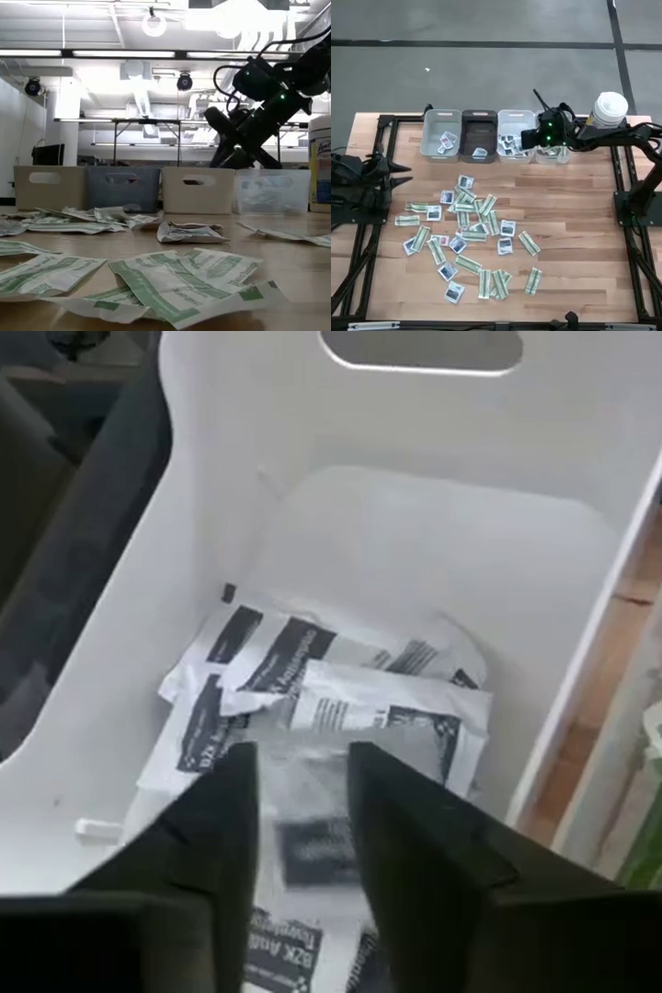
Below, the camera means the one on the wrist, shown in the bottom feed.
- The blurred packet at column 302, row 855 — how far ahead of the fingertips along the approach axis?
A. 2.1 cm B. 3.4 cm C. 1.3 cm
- B. 3.4 cm
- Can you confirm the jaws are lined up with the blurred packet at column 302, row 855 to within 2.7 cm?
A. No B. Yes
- A. No
